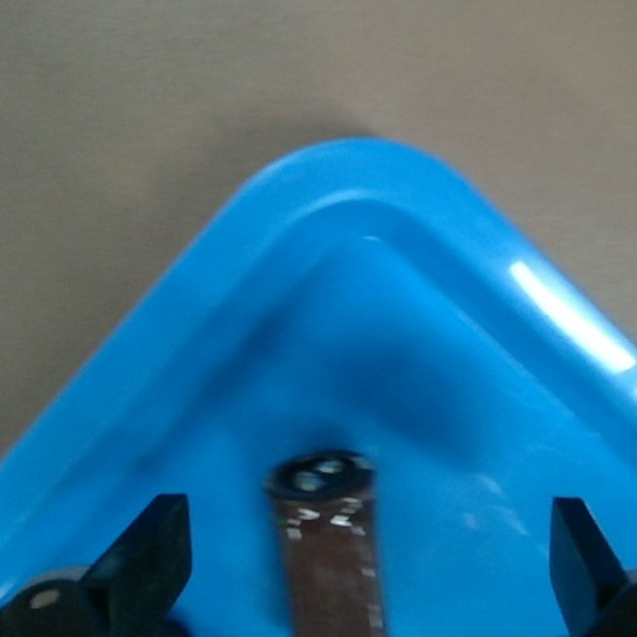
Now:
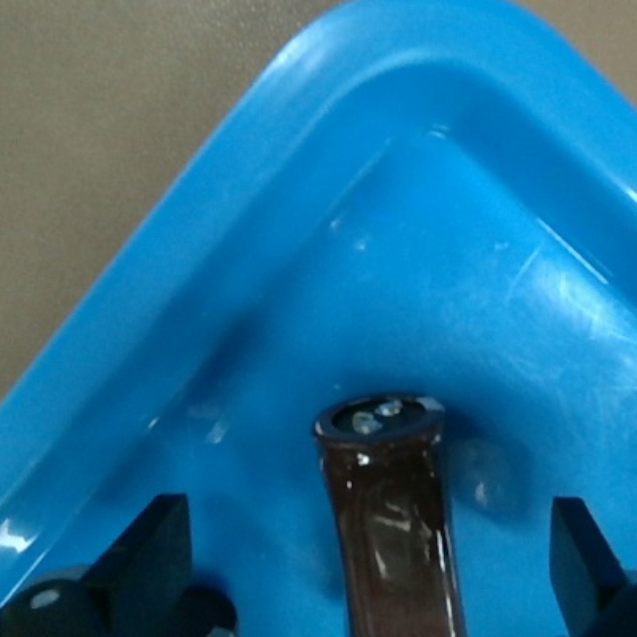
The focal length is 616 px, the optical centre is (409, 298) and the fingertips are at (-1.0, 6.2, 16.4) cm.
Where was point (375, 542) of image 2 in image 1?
[316, 581]
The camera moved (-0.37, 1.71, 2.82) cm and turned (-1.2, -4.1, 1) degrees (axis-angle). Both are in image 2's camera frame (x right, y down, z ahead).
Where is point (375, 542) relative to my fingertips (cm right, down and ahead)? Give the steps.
Match in image 1: (316, 581)
Lens distortion: small
Without the rotation = (316, 581) rotated by (1.2, 4.1, -1) degrees = (366, 565)
Shift in y = 565 - 542 = 23 px
Pixels from centre = 565 - 298 = 267 px
Depth = (focal length × move down - pixels from centre × move ahead) / shift = (616 × 1.71 - 267 × 2.82) / 23 = (1053.36 - 752.94) / 23 = 300.42 / 23 = 13.1 cm
Right of the camera = (x - centre x) × depth / focal length = (375 - 409) × 13.1 / 616 = -0.7 cm
Down from the camera = (y - centre y) × depth / focal length = (542 - 298) × 13.1 / 616 = 5.2 cm
Offset = (right, down, depth) - fingertips = (-0.7, 5.2, 13.1) - (-1.0, 6.2, 16.4) = (0.3, -1.0, -3.3) cm
Would the fingertips close on that exact spot? maybe
